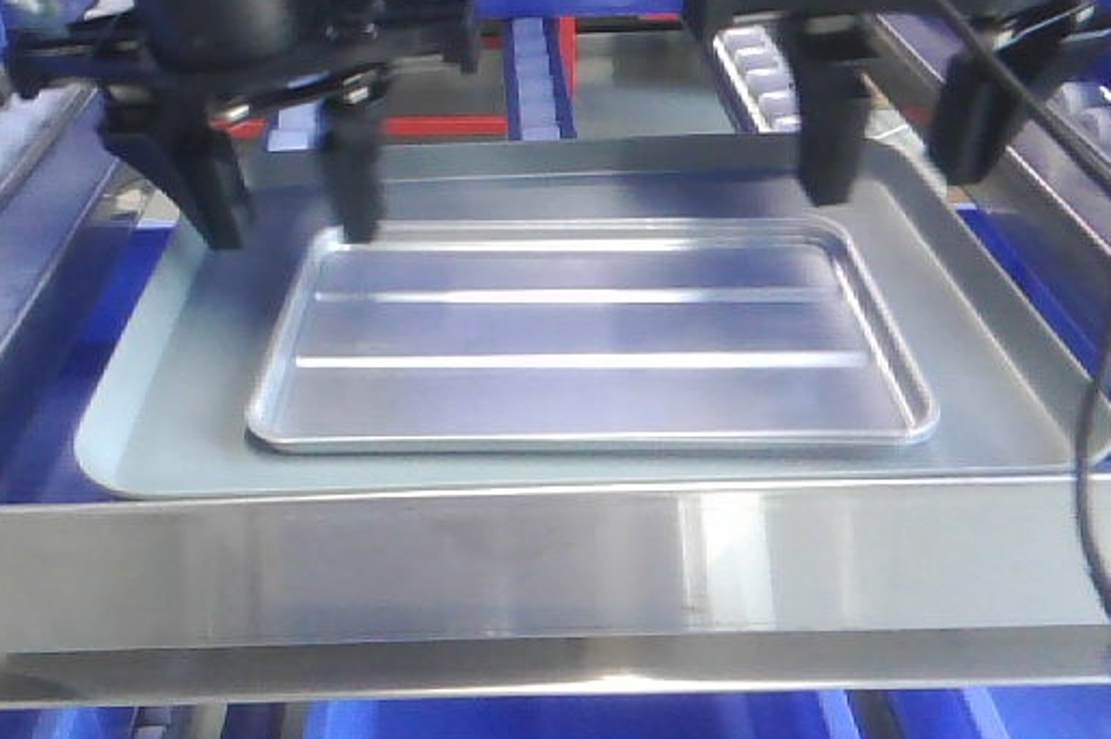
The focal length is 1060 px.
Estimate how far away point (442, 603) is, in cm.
35.0
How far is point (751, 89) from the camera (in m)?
0.68
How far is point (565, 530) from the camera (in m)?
0.33
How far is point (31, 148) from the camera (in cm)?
64.3
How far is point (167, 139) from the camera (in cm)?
37.0
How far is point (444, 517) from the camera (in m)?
0.33
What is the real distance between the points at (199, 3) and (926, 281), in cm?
32.2
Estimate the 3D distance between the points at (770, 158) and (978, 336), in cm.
15.3
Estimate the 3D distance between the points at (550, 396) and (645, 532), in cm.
6.6
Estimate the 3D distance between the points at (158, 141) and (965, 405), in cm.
30.5
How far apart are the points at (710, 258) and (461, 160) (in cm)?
16.0
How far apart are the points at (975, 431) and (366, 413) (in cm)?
21.7
